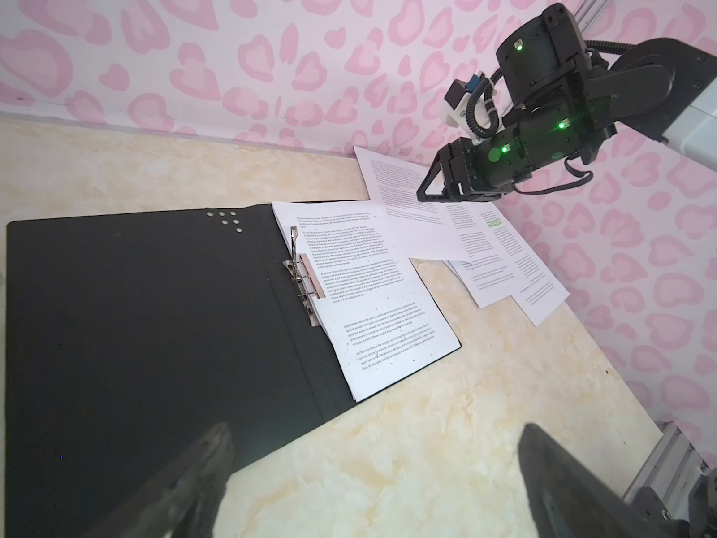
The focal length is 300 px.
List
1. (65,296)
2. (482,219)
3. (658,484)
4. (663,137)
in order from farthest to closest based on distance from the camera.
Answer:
(482,219), (658,484), (65,296), (663,137)

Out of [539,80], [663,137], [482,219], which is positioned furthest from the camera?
[482,219]

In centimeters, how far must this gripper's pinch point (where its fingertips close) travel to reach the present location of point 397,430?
30.1

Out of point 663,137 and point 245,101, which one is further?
point 245,101

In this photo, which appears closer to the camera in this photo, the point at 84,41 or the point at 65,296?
the point at 65,296

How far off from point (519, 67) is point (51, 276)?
50.9 cm

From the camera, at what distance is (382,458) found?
0.338 meters

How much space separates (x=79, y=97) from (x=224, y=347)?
397 mm

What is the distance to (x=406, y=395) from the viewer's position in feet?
1.287

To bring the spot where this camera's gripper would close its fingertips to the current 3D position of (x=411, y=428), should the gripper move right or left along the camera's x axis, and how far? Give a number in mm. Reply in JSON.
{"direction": "right", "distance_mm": 62}

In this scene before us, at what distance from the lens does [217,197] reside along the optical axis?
17.86 inches

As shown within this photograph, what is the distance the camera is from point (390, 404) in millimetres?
376

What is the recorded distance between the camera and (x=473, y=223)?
27.75 inches

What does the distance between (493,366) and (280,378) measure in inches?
13.32

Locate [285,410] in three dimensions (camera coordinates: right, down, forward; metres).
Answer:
(-0.078, 0.142, 0.326)

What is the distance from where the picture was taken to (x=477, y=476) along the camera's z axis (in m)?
0.367

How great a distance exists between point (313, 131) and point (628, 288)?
0.746 meters

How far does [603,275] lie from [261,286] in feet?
2.438

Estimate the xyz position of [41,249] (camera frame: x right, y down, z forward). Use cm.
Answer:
(-32.7, -1.9, 32.7)

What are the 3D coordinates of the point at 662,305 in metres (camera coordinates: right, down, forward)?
(0.626, 0.071, 0.588)

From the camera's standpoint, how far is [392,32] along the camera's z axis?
52.7cm

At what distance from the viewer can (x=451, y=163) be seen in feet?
1.212

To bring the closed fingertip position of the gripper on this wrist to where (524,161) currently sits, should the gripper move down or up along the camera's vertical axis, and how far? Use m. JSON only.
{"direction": "up", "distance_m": 0.162}

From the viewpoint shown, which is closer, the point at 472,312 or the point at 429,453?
the point at 429,453

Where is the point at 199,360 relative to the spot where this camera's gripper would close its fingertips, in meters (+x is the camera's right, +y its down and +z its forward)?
(-0.169, 0.038, 0.227)

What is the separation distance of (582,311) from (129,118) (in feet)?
3.206

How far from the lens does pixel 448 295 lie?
0.532 metres
